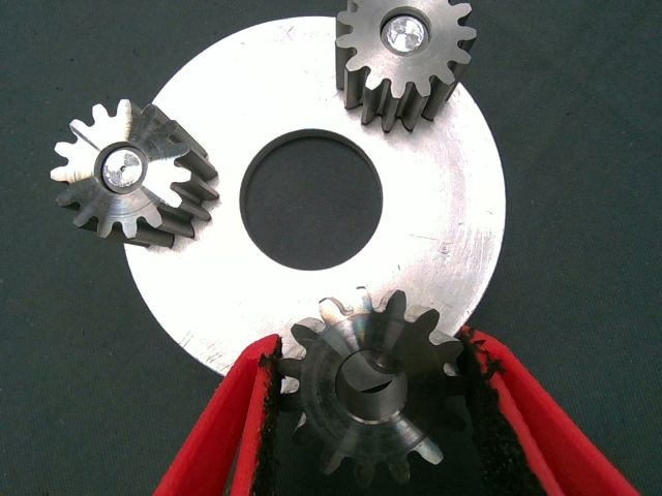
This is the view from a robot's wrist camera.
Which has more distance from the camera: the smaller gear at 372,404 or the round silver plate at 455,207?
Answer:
I think the round silver plate.
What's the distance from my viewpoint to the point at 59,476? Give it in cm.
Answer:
Roughly 14.4 centimetres.
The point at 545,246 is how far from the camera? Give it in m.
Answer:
The camera is 0.148 metres from the point at 545,246.
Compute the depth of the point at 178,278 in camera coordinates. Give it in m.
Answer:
Close to 0.142 metres.
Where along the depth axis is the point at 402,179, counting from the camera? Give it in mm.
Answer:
Depth: 146 millimetres.
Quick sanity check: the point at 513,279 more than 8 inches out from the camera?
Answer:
No.
